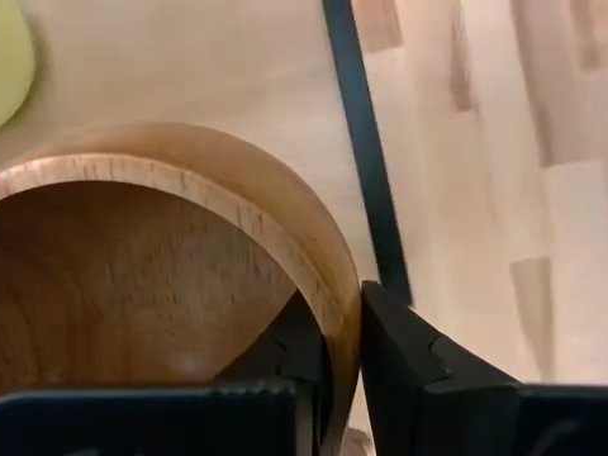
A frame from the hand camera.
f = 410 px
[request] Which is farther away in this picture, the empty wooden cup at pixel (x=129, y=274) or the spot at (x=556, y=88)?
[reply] the spot at (x=556, y=88)
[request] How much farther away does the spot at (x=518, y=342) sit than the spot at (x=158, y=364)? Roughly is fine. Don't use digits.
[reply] nineteen centimetres
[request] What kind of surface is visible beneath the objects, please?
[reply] A light wooden surface
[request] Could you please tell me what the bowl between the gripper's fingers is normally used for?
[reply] It is normally used for holding or serving food.
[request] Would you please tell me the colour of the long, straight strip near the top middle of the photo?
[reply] The strip is black.
